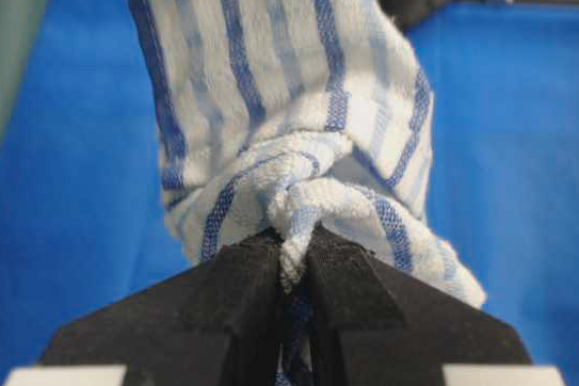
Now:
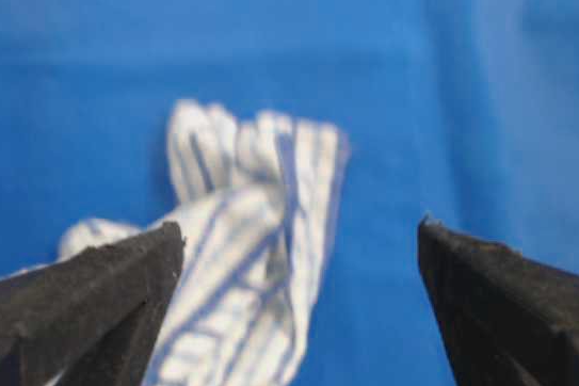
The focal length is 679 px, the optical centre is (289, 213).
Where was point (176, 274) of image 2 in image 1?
on the gripper
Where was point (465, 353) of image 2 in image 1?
on the gripper
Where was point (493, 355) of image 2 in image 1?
on the gripper
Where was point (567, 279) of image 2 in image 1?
on the gripper
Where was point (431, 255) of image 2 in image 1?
on the gripper
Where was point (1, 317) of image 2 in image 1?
on the gripper
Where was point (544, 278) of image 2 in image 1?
on the gripper
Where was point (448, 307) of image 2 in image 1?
on the gripper
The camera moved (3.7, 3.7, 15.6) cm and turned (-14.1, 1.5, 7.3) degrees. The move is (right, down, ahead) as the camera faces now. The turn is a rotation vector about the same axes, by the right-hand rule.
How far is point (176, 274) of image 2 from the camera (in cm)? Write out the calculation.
Same point in image 1: it moves with the camera, so can't triangulate
Depth by eye ≈ 16.4 cm
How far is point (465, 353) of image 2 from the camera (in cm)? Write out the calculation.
Same point in image 1: it moves with the camera, so can't triangulate
Depth by eye ≈ 13.4 cm
